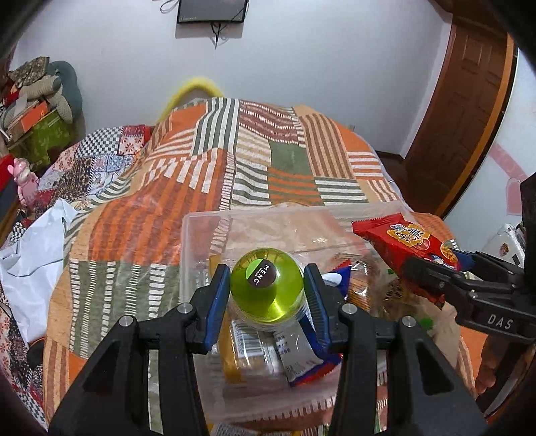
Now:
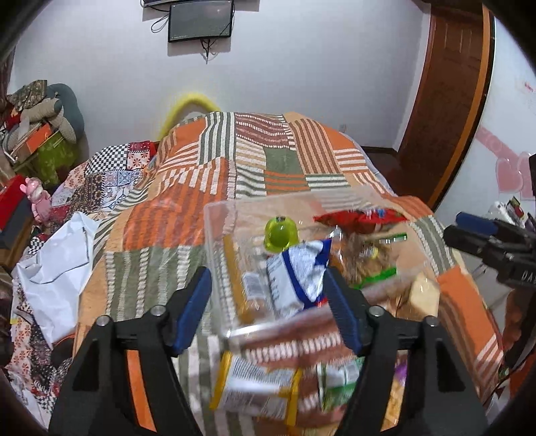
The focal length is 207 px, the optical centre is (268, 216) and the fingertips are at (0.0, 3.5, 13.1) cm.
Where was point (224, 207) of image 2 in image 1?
[214, 219]
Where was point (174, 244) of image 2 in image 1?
[147, 260]
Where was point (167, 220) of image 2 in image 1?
[142, 226]
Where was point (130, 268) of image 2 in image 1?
[96, 283]
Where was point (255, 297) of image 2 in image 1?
[248, 356]
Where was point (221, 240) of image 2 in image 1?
[206, 260]
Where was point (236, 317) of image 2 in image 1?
[223, 377]
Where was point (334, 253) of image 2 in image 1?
[357, 292]
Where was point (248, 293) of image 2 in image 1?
[239, 349]
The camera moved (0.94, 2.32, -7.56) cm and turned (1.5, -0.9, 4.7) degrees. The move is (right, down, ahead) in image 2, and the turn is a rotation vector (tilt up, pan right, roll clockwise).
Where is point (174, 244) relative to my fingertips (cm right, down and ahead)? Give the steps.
Match in image 1: (147, 260)
Lens distortion: too large to triangulate
Depth by eye ~ 26.7 cm
Right of the camera ~ -13.2 cm
Down from the camera ~ 4.0 cm
From the fingertips = (right, down, depth) - fingertips = (-13.2, 4.0, 26.7) - (0.0, 3.5, 13.1) = (-13.2, 0.5, 13.6) cm
Between the fingers? no
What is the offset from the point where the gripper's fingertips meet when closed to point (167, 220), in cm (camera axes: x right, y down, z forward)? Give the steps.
Match in image 1: (142, 226)
Lens distortion: too large to triangulate
Depth by eye ~ 29.2 cm
Right of the camera ~ -15.6 cm
Down from the camera ~ 0.6 cm
From the fingertips = (right, down, depth) - fingertips = (-15.6, 0.6, 29.2) - (0.0, 3.5, 13.1) = (-15.6, -2.9, 16.1) cm
Between the fingers? no
